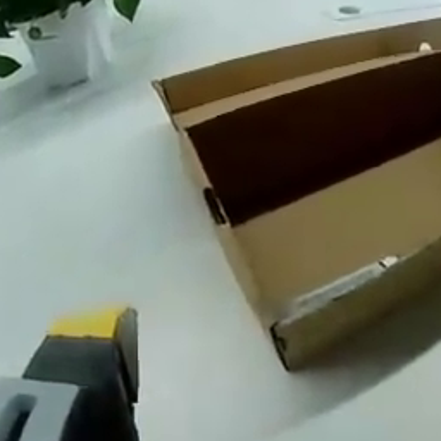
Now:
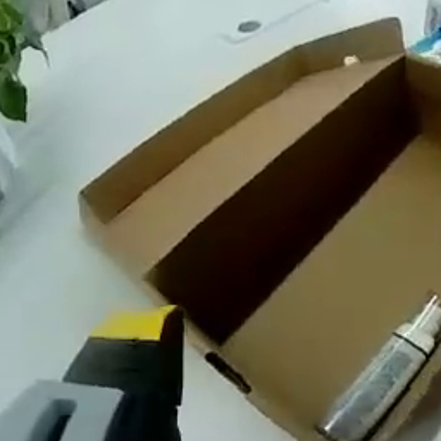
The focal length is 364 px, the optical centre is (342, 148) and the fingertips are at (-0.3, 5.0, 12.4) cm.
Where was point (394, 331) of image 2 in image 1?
[379, 259]
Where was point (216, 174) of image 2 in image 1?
[275, 91]
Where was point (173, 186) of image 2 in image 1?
[237, 98]
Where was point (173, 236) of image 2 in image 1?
[219, 111]
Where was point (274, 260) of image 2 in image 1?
[301, 178]
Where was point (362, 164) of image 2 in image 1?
[406, 130]
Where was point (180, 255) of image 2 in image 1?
[221, 126]
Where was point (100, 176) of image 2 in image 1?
[178, 75]
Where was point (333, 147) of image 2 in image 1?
[381, 99]
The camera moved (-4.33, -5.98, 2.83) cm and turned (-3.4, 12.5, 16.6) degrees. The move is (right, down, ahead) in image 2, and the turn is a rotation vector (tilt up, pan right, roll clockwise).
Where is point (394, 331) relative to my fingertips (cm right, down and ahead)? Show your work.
Same point in image 1: (379, 259)
Lens distortion: too large to triangulate
Depth by eye ≈ 23.5 cm
Right of the camera ≈ 3.7 cm
Down from the camera ≈ 13.0 cm
From the fingertips = (right, down, depth) − fingertips = (3.7, 13.0, 23.5) − (-0.3, 5.0, 12.4) = (4.0, 8.0, 11.1) cm
Between the fingers? no
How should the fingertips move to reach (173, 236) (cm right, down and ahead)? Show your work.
Same point in image 1: (219, 111)
Lens distortion: too large to triangulate
Depth by eye ≈ 19.9 cm
Right of the camera ≈ -10.3 cm
Down from the camera ≈ 5.3 cm
From the fingertips = (right, down, depth) − fingertips = (-10.3, 5.3, 19.9) − (-0.3, 5.0, 12.4) = (-10.0, 0.3, 7.5) cm
Between the fingers? no
